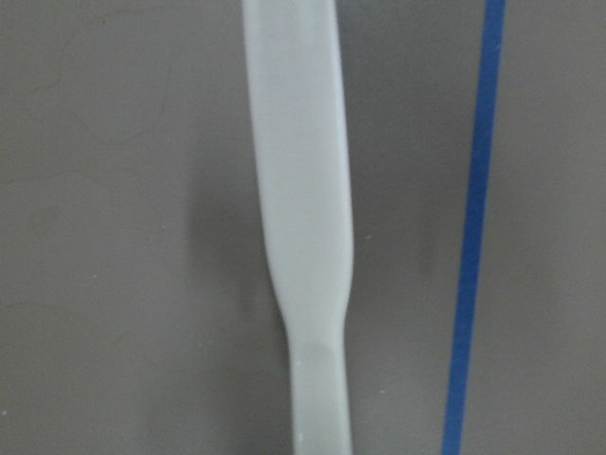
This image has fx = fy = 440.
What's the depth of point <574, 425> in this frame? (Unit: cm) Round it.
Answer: 24 centimeters.
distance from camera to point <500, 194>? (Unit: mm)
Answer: 232 millimeters.
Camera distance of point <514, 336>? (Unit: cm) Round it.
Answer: 24 centimeters.
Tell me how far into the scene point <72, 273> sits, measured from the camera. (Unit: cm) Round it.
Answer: 25 centimeters.
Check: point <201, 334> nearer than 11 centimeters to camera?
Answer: No.
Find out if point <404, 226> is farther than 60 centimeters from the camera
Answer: No.
